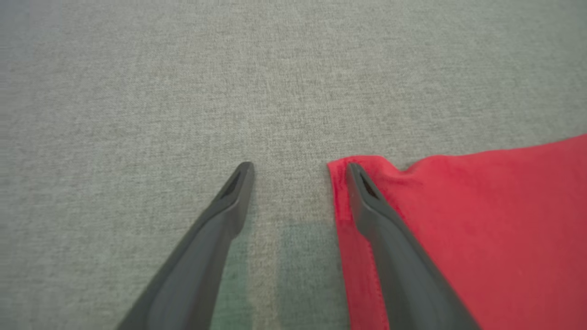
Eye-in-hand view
So how far away from us is the spot at column 62, row 305 in this picture? A rough figure will do. Write numbers in words.
eighty-four millimetres
Find out if the spot at column 403, row 18 is farther than 320 millimetres from the camera
Answer yes or no.
no
depth of the spot at column 453, row 159
A rough figure will do. Write numbers in words.
one hundred five millimetres
What's the spatial distance between the spot at column 513, row 190 and the spot at column 403, row 18? A rough figure will do. Write numbers in words.
one hundred twenty-four millimetres
